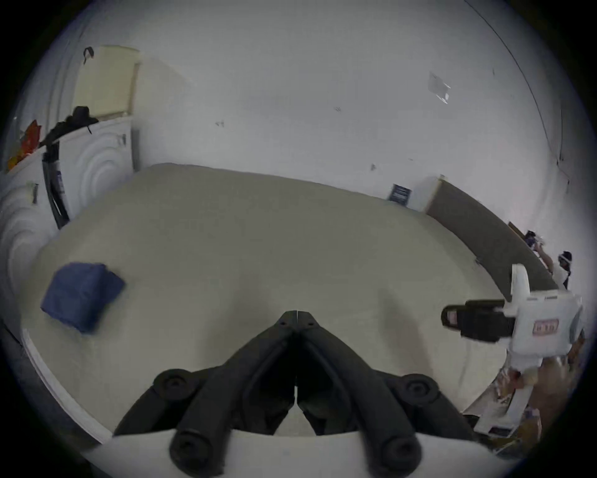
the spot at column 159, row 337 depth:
19.6 centimeters.
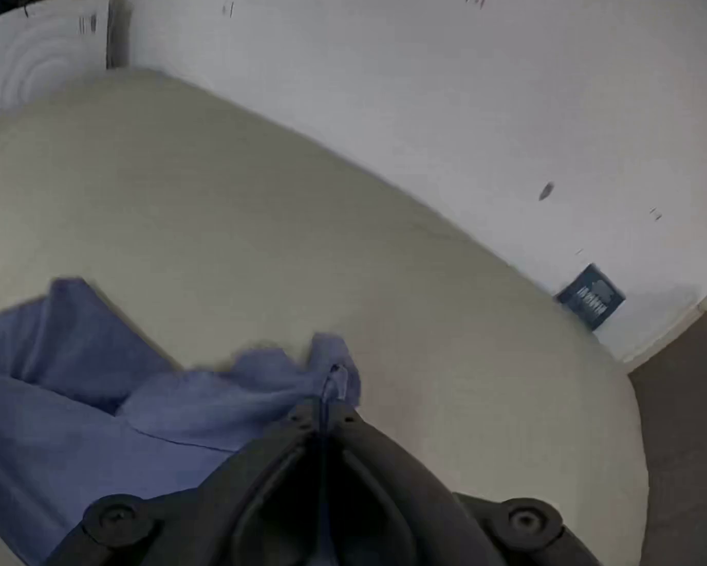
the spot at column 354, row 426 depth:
8.7 centimeters.
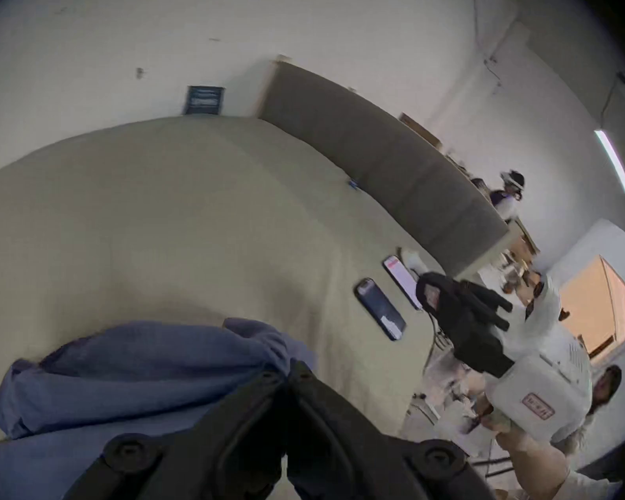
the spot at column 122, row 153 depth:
37.0 centimeters.
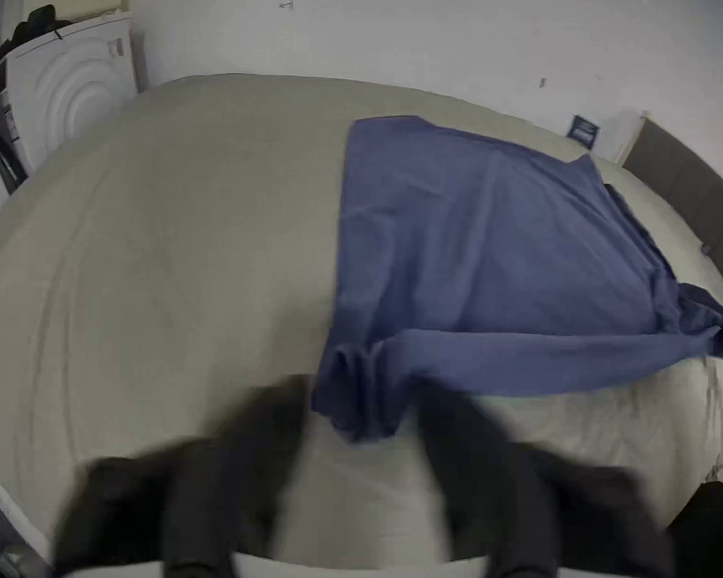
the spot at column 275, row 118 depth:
41.2 centimeters.
